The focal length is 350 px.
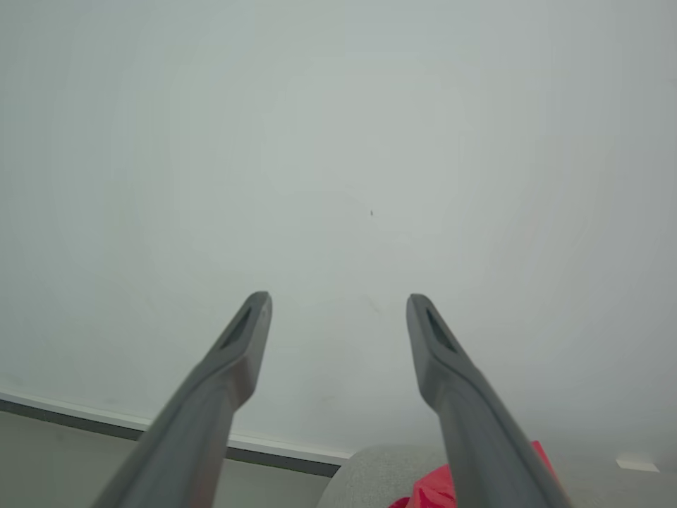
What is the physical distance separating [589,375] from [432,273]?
0.34 meters

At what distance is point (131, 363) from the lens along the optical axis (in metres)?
0.71

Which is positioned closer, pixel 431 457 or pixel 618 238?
pixel 431 457

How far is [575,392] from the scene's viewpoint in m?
0.59

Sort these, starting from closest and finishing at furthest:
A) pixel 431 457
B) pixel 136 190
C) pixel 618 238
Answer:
pixel 431 457 < pixel 618 238 < pixel 136 190

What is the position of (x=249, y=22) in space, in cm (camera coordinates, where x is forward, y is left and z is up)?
(50.7, 12.6, 32.5)

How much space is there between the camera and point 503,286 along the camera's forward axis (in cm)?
55.9

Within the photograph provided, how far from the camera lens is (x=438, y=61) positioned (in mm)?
488

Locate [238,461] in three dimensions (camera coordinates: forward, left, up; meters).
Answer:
(0.741, 0.228, -0.466)

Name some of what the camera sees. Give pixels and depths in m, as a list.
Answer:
- wall (345, 142): 0.535 m

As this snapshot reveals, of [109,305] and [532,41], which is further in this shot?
[109,305]

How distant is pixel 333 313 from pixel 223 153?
32.2 cm

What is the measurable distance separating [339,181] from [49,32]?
0.51 meters

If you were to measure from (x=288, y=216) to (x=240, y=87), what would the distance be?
201 millimetres

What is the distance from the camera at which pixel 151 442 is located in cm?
5.9

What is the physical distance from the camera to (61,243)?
653mm

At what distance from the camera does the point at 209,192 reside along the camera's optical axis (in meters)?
0.59

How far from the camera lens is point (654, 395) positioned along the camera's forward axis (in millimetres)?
569
